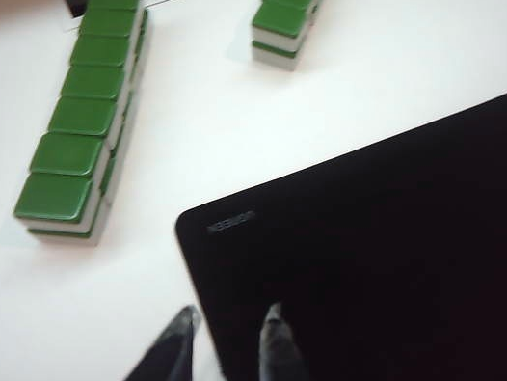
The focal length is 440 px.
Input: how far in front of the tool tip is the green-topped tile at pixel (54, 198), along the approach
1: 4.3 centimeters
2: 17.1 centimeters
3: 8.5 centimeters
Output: 2
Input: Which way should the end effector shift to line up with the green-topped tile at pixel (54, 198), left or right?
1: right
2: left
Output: 2
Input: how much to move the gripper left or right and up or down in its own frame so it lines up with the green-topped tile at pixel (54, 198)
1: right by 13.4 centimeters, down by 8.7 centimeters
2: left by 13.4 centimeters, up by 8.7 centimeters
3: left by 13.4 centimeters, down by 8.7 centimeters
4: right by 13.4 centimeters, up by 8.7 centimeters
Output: 3
